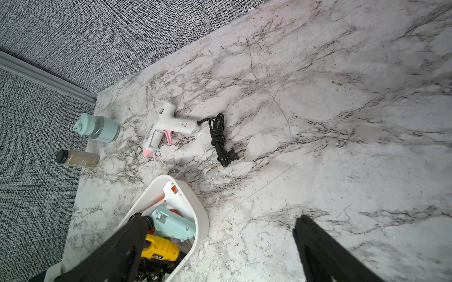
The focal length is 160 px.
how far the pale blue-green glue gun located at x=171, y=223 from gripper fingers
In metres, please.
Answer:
0.261
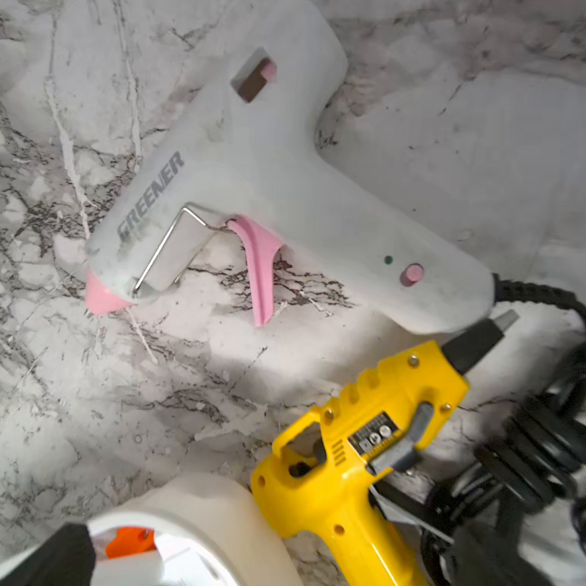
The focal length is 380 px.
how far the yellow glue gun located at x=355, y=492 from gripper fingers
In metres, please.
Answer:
0.077
